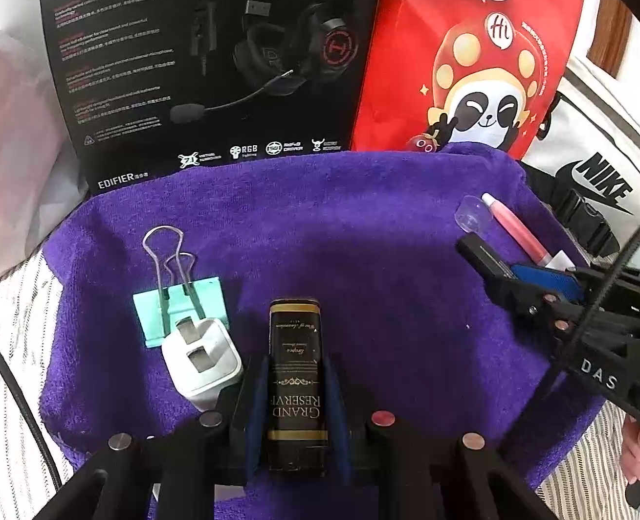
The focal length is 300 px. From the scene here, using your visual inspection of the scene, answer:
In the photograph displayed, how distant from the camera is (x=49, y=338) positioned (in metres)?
0.115

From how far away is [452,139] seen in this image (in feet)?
0.746

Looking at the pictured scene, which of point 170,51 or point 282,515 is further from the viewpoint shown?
point 170,51

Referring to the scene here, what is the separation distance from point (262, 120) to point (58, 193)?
160 millimetres

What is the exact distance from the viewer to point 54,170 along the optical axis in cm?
14.2

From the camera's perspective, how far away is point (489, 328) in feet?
0.516

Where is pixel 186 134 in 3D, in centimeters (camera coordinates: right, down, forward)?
(-8.7, -8.6, 17.5)

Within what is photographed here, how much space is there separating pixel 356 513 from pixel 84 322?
0.141 m

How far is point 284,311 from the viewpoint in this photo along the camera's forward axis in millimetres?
128

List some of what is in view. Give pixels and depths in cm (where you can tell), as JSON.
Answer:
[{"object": "white plug adapter", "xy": [201, 362], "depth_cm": 9.6}, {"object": "mint binder clip", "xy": [181, 310]}, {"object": "red panda bag", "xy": [472, 54]}, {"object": "purple towel", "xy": [374, 239], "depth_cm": 18.4}, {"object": "black Edifier headset box", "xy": [203, 58], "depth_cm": 14.0}]

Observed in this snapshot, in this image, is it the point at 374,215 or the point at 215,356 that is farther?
the point at 374,215

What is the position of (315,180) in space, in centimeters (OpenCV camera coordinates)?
(-0.3, -4.8, 17.9)

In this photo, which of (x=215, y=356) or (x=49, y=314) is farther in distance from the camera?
(x=49, y=314)

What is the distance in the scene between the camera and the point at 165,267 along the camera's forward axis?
14.7cm

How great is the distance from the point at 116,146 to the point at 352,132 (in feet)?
0.577

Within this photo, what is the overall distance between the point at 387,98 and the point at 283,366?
7.52 inches

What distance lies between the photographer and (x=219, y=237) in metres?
0.163

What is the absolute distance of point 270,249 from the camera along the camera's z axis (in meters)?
0.167
